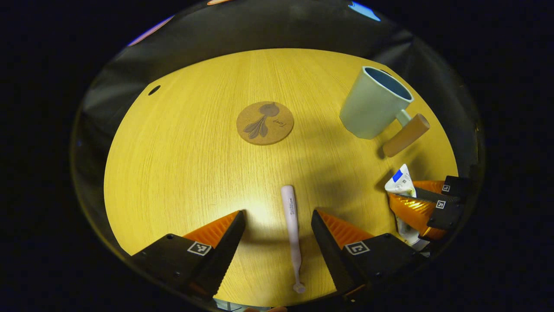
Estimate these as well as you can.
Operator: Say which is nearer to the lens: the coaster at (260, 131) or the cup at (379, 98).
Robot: The cup is closest.
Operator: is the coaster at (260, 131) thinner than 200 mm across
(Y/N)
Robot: Y
